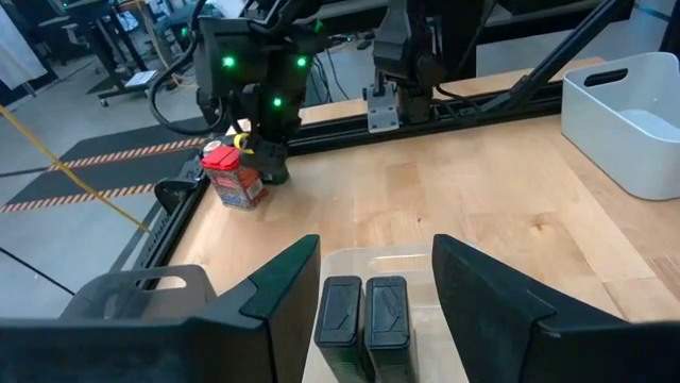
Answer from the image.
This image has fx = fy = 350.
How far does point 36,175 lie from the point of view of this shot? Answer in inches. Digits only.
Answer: 115.1
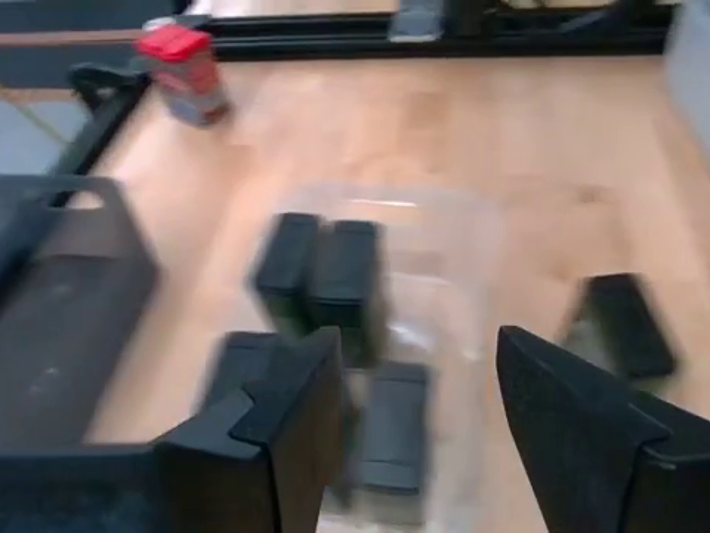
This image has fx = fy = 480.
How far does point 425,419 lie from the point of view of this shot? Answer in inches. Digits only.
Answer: 8.1
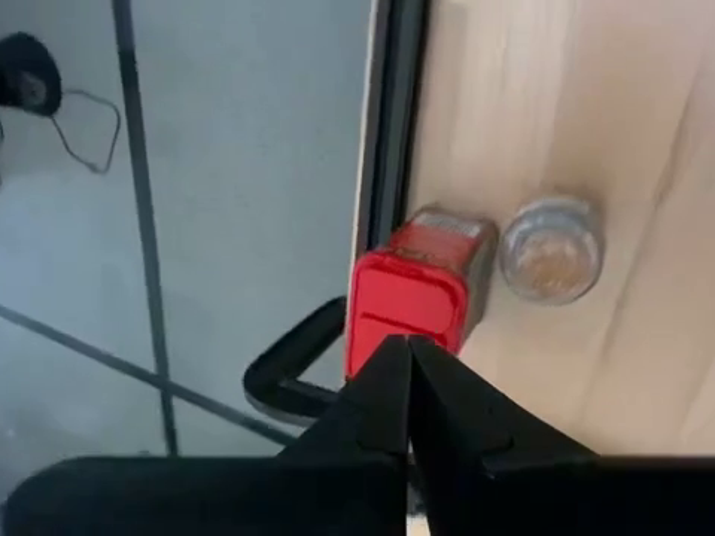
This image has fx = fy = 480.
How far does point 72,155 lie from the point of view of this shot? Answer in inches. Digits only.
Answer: 66.9
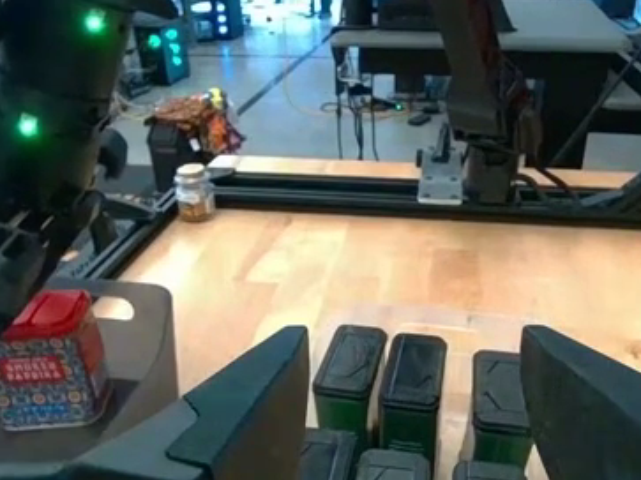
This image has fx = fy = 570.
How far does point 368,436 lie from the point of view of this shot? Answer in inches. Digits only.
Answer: 11.6
